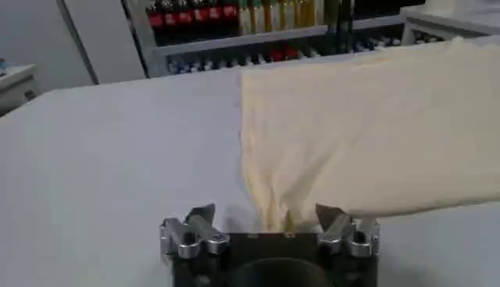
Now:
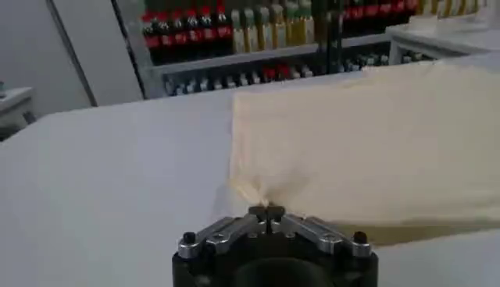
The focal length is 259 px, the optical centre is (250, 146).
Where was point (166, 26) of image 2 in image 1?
[169, 4]
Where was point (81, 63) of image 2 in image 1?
[84, 43]
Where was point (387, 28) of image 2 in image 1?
[401, 9]
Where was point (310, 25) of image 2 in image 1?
[320, 5]
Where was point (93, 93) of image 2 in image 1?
[95, 73]
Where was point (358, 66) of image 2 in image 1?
[369, 49]
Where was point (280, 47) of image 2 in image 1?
[288, 28]
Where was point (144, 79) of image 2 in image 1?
[147, 61]
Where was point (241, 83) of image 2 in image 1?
[246, 65]
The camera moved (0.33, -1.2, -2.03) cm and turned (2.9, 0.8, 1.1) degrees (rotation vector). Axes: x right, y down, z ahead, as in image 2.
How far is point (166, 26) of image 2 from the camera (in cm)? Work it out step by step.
In image 1: (169, 4)
Lens distortion: small
Corrected for the turn = (169, 4) rotated by (-2.9, -0.8, -1.1) degrees = (165, 22)
Shift in y = 22 - 26 = -4 px, too small to triangulate
Depth by eye: about 125.3 cm
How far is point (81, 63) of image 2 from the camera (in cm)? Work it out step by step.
In image 1: (84, 43)
Lens distortion: small
Corrected for the turn = (84, 43) rotated by (-2.9, -0.8, -1.1) degrees = (80, 60)
Shift in y = 60 - 63 = -3 px, too small to triangulate
Depth by eye: about 184.4 cm
